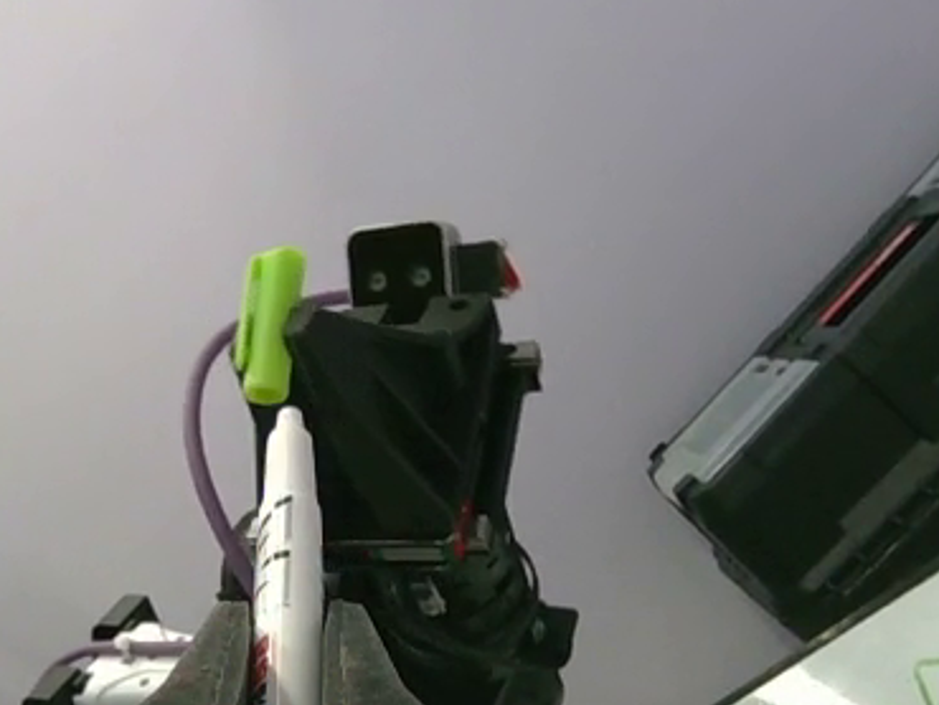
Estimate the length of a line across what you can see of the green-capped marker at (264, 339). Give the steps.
Real size ≈ 3.9 cm
Edges: (256, 401), (278, 250)
Size in pixels = √((278 − 256)² + (401 − 250)²) = 153 px
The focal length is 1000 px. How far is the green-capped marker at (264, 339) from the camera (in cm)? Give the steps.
Depth = focal length × real size / size in pixels = 1000 × 3.9 / 153 = 25.5 cm
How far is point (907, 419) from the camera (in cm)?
60.0
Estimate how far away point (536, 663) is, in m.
0.42
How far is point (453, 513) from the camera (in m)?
0.29
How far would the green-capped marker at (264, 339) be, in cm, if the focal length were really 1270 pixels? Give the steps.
Depth = focal length × real size / size in pixels = 1270 × 3.9 / 153 = 32.4 cm
